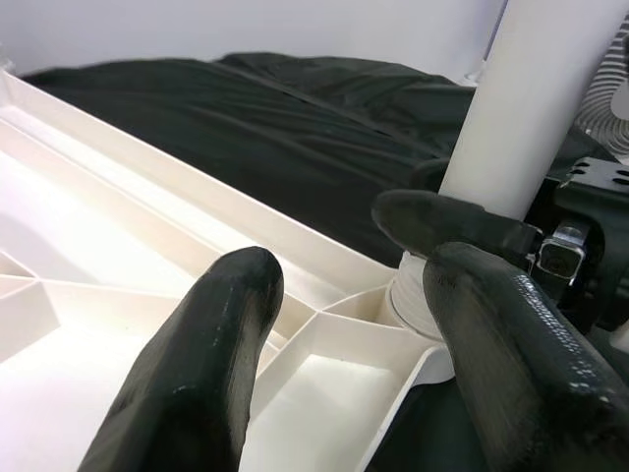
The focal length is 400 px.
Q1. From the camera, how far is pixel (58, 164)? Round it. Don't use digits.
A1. Twenty-eight centimetres.

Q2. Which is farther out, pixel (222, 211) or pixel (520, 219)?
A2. Pixel (222, 211).

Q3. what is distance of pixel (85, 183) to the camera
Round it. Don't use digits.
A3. Twenty-seven centimetres.

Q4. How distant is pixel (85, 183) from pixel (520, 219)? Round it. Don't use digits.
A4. Twenty-six centimetres.

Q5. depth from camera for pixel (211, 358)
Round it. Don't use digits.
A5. Six centimetres.

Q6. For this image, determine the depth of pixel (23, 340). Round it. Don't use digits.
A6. Eighteen centimetres.

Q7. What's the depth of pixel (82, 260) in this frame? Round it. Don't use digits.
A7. Twenty-three centimetres.

